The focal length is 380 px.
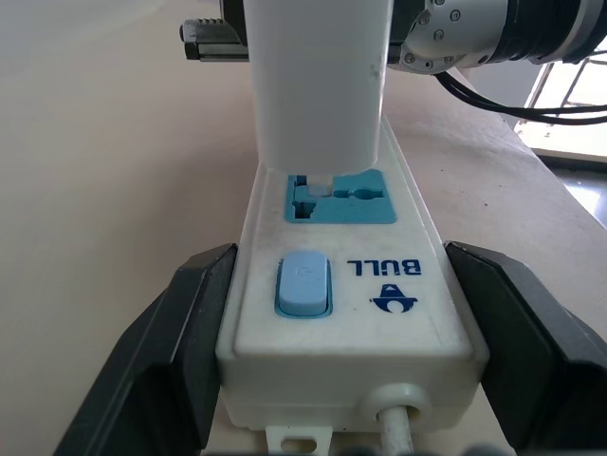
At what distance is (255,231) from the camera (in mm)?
108

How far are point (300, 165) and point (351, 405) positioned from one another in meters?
0.053

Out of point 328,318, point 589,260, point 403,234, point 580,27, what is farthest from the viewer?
point 580,27

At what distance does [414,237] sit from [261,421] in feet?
0.204

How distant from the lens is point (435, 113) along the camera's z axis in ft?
0.921

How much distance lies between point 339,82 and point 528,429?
0.071m

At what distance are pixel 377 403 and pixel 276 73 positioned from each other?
6.8 centimetres

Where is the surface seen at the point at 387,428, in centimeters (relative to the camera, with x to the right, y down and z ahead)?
(1.7, 4.1, 7.6)

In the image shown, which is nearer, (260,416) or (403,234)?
(260,416)

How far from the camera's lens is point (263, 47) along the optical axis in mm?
62

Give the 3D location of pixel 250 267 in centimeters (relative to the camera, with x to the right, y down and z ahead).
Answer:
(-1.3, 0.9, 9.4)

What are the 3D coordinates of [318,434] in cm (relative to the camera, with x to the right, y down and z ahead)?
(0.3, 4.8, 8.8)

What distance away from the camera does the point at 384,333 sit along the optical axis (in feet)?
0.256

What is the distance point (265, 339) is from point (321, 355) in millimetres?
12

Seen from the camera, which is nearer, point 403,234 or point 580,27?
point 403,234

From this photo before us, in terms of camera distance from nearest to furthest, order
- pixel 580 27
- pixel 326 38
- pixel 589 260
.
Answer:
pixel 326 38 < pixel 589 260 < pixel 580 27

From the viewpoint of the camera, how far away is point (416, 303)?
0.084 m

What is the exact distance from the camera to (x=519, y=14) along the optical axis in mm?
201

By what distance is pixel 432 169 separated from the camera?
0.214 m

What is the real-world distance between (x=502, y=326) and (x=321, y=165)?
4.8 cm

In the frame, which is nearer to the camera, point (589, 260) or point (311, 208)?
point (311, 208)

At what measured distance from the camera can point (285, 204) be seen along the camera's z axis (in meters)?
0.119

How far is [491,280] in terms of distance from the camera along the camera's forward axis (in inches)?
3.10
